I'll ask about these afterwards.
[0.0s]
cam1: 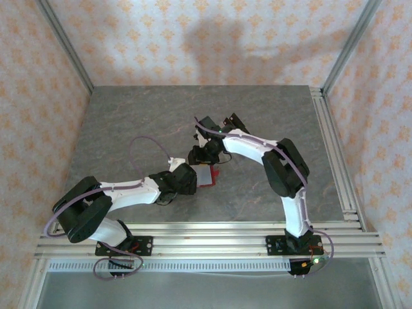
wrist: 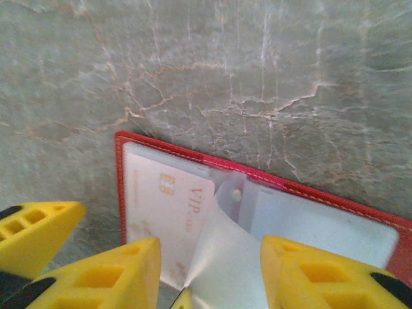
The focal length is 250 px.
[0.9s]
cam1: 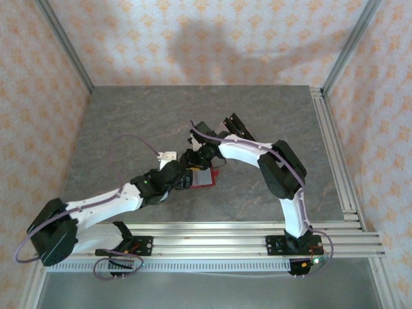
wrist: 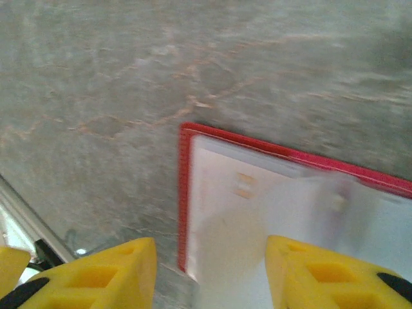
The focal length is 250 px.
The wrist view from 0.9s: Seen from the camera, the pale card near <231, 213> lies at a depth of 13 centimetres.
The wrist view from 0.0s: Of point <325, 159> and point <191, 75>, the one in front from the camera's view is point <325, 159>.
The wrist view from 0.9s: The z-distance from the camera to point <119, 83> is 16 centimetres.
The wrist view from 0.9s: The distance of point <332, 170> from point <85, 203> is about 23 centimetres.
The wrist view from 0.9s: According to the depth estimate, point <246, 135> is 12 centimetres from the camera.
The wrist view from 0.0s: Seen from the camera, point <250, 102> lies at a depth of 11 centimetres.
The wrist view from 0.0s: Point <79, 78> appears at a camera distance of 17 centimetres.
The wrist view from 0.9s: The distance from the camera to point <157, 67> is 14 centimetres.
